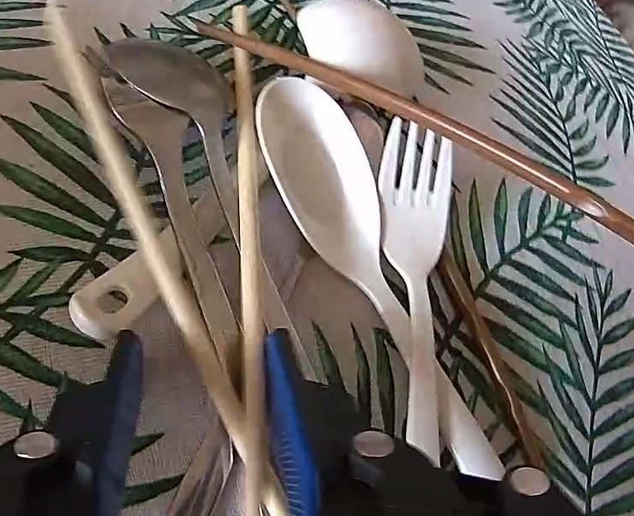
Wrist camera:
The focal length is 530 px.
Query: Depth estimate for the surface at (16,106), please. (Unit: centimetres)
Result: Approx. 14.3 cm
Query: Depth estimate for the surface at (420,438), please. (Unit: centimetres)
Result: Approx. 13.8 cm
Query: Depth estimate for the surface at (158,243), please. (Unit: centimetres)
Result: Approx. 13.6 cm
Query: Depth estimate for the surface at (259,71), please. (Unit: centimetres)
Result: Approx. 18.2 cm
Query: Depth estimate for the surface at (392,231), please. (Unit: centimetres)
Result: Approx. 16.1 cm
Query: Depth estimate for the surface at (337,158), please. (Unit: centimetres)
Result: Approx. 15.7 cm
